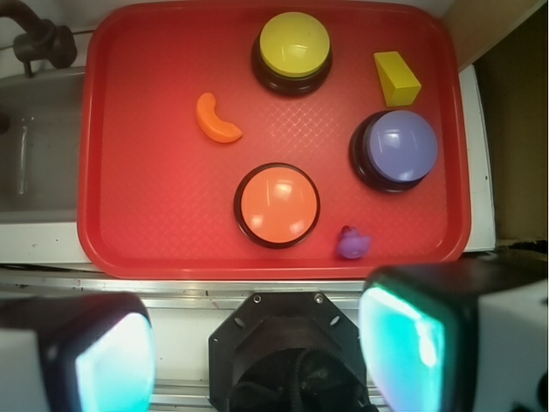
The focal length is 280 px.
Is the yellow wedge's pixel column index in the image higher than the orange button located at (276, 204)'s?
Answer: yes
Should the camera swing left or right to bring the yellow wedge toward the centre of the view?
Answer: right
Which side of the image, right or left, is nearer to the purple-topped button located at (395, 149)?
Answer: right
If I push the purple-topped button located at (395, 149) from its right side, will it move away from the centre or toward the centre of the photo?
Answer: toward the centre
